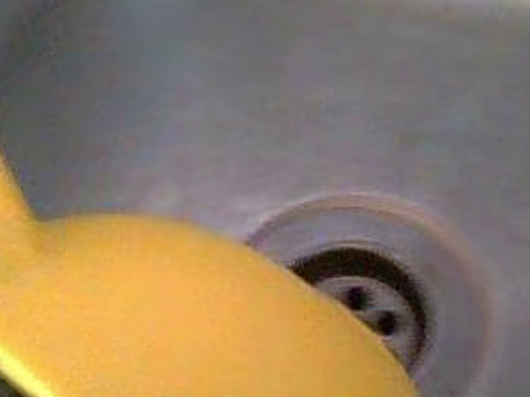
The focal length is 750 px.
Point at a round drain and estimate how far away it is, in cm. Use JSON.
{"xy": [364, 252], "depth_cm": 23.5}
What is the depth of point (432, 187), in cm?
23.8
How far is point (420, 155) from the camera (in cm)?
24.2
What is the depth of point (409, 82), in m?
0.250
